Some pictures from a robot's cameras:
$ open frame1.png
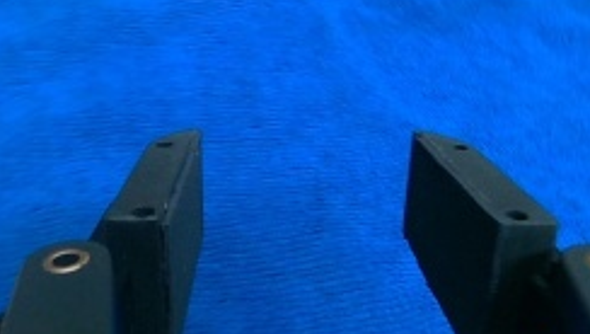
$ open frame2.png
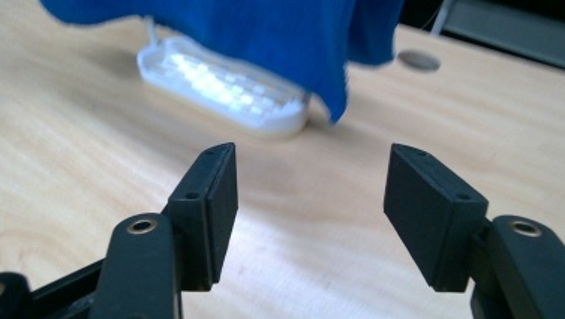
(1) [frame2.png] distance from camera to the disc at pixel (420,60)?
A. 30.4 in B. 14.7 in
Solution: B
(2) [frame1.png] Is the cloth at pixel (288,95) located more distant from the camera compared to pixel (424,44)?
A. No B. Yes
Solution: A
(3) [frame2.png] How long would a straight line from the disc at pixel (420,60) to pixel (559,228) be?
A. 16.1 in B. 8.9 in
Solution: B
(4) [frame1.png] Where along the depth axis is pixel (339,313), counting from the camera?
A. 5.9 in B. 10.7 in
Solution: A
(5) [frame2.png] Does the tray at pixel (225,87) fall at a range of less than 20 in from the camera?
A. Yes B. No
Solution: A
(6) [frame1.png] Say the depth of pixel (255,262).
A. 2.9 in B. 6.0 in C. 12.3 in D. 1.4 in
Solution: B
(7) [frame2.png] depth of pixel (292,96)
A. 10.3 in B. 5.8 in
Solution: A
